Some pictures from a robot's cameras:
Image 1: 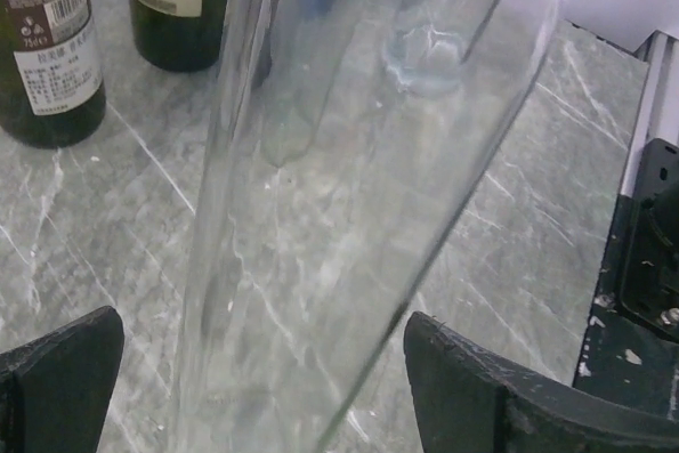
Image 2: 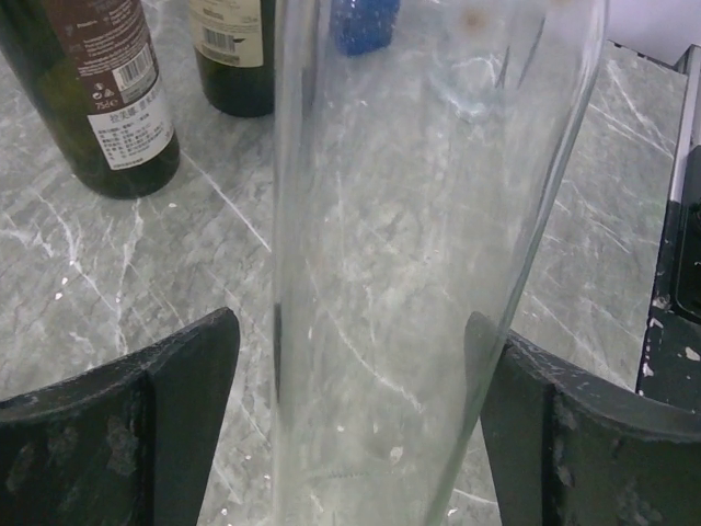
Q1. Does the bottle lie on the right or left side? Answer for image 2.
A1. Left

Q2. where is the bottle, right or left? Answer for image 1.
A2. Left

